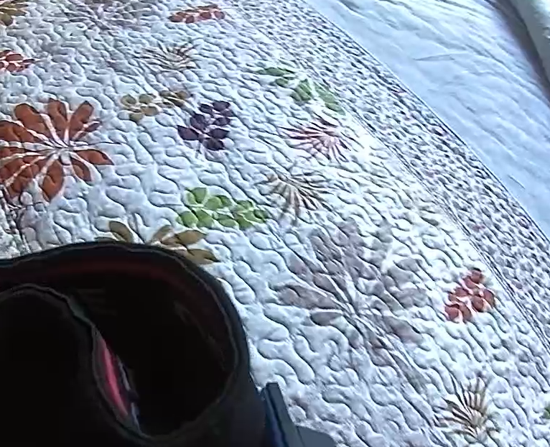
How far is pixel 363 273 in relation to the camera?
487 millimetres

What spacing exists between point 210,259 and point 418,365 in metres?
0.252

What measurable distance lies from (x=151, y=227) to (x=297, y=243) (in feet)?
0.526

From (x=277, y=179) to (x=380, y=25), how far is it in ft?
1.717

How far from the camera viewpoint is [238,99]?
597 mm

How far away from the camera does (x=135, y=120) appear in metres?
0.533

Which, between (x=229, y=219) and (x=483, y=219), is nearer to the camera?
(x=229, y=219)

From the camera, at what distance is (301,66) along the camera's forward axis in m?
0.680

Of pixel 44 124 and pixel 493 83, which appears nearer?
pixel 44 124

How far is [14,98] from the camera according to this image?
51.7 centimetres

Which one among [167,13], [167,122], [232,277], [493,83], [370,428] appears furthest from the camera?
[493,83]

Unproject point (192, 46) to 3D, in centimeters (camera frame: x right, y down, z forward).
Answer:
(-11.8, -27.9, 64.3)

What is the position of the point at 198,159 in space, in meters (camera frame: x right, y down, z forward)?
(-0.091, -0.079, 0.531)

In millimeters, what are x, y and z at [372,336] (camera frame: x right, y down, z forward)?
(105, 115, 447)

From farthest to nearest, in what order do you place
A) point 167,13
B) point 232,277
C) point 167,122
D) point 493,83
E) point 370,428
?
1. point 493,83
2. point 167,13
3. point 167,122
4. point 232,277
5. point 370,428

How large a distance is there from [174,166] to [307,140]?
0.184 m

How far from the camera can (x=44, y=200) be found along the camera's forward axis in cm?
44.9

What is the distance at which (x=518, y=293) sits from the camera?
537 mm

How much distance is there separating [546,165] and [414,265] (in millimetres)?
453

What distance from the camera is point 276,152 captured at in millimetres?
562

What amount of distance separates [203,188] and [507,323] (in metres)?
0.418

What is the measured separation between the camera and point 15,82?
0.533 metres

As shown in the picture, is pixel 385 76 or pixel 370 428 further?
pixel 385 76
